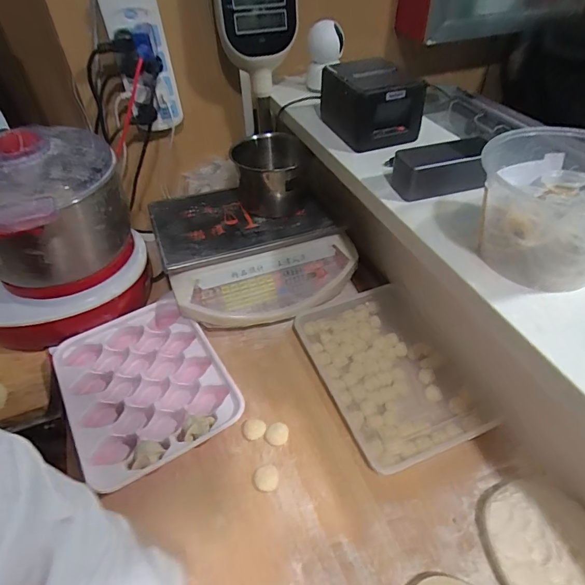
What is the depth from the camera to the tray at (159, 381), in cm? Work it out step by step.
Opposite edges: (79, 462), (232, 378)
Real span across the view ~ 26.8 cm
Span in the image = sqrt((232 - 79)**2 + (462 - 378)**2) = 175 px
Focal length ~ 410 px
Distance = focal length * real span / span in the image = 410 * 26.8 / 175 = 62.8 cm
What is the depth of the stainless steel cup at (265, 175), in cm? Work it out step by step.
Opposite edges: (271, 131), (271, 219)
Real span across the view ~ 16.5 cm
Span in the image = 219 - 131 = 88 px
Distance = focal length * real span / span in the image = 410 * 16.5 / 88 = 76.9 cm
